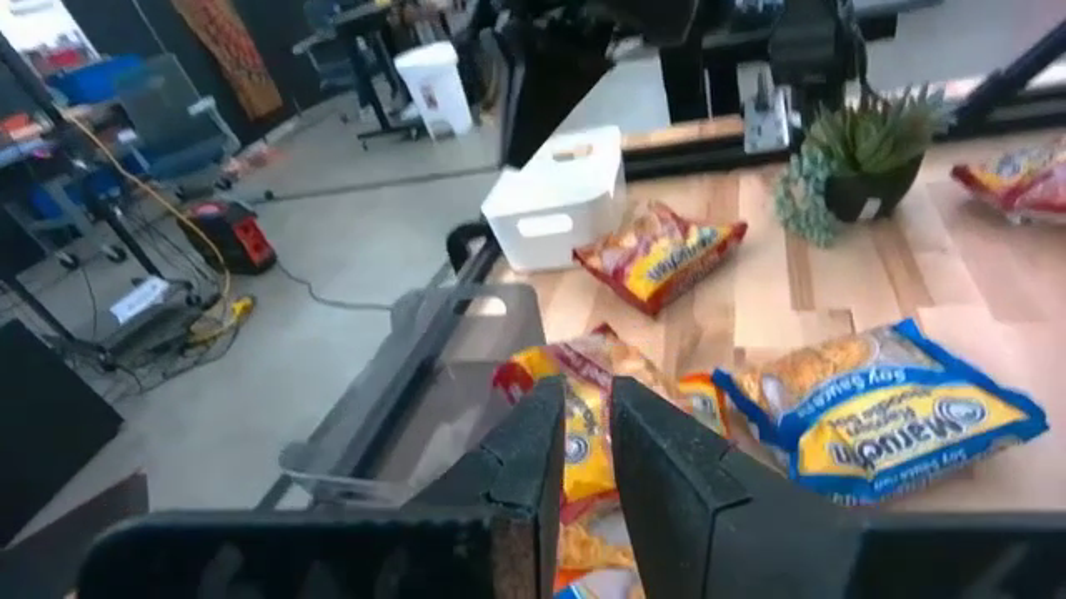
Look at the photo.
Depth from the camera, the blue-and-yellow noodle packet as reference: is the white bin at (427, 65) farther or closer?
Farther.

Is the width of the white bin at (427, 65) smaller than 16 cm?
No.

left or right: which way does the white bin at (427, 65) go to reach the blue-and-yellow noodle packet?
Right.

